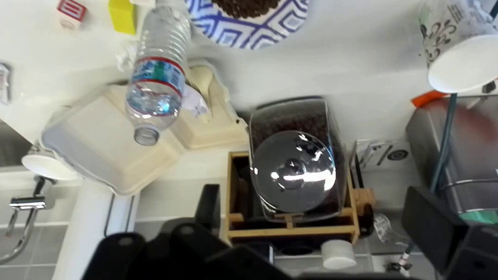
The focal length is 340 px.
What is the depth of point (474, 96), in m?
0.59
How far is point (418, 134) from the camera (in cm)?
62.7
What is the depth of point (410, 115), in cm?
64.2
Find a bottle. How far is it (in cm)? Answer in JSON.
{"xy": [155, 88], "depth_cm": 37.4}
